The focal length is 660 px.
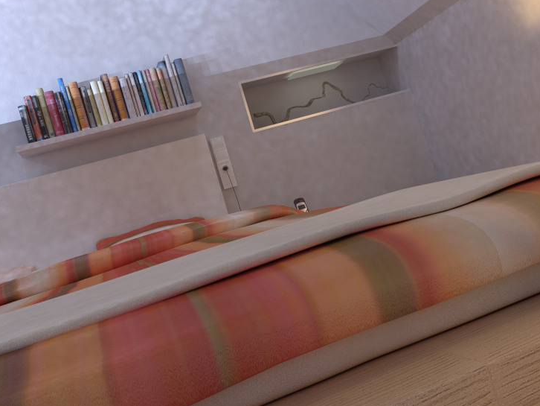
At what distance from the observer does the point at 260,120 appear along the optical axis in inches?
159

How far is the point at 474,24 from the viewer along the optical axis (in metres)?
3.16

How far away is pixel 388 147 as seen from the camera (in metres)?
3.90

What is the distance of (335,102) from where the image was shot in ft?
13.6

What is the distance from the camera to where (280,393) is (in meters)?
0.71

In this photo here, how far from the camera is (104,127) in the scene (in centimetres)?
330

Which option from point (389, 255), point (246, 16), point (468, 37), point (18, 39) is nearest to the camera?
point (389, 255)

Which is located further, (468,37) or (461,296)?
(468,37)

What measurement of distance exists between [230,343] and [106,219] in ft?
9.36

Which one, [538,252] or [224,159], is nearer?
[538,252]

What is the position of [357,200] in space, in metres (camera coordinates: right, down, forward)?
(0.51, -0.02, 3.83)

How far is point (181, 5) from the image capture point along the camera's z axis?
3.66 m

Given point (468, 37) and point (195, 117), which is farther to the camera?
point (195, 117)

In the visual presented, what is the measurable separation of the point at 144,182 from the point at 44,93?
654 millimetres

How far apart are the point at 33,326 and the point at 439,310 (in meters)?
0.47

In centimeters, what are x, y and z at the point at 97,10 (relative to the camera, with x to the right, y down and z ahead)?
(-92, -103, 355)

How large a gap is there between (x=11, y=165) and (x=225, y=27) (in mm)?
1356

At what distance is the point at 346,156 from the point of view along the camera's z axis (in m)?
3.83

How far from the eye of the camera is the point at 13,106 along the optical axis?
342 cm

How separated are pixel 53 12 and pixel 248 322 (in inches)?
127

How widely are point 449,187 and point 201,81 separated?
9.27 ft

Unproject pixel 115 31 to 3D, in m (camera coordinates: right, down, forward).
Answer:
(-0.83, -0.92, 3.56)

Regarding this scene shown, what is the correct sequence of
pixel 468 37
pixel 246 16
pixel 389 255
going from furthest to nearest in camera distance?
pixel 246 16, pixel 468 37, pixel 389 255
